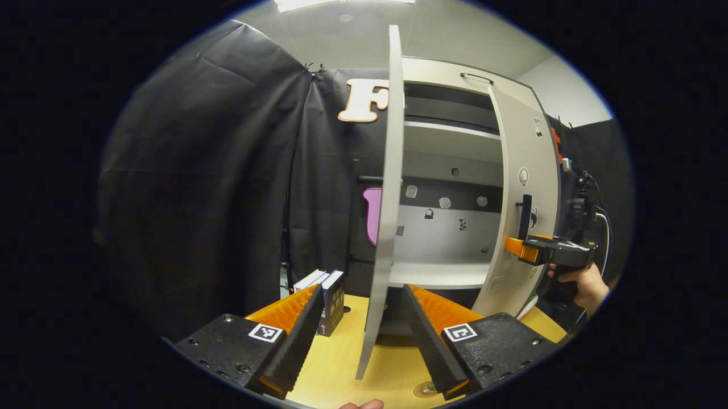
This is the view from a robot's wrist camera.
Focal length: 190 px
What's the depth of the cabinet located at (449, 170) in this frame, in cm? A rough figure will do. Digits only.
63
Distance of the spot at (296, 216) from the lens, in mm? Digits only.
707
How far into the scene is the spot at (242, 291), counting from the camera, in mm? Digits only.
503
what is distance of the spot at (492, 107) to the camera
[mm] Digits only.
411
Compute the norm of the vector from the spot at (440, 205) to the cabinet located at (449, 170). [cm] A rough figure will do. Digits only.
16
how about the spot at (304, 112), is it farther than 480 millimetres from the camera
Yes.
